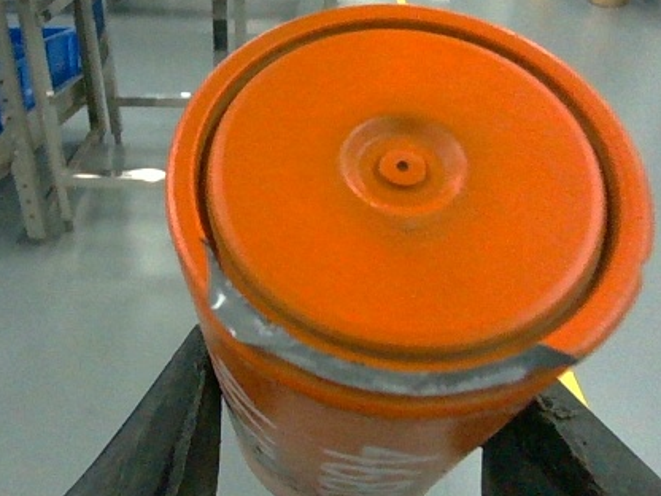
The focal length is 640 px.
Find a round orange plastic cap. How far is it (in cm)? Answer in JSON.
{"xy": [407, 196], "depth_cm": 6.4}
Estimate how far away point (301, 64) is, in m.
0.069
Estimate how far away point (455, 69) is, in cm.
6.8
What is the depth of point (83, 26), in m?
2.075
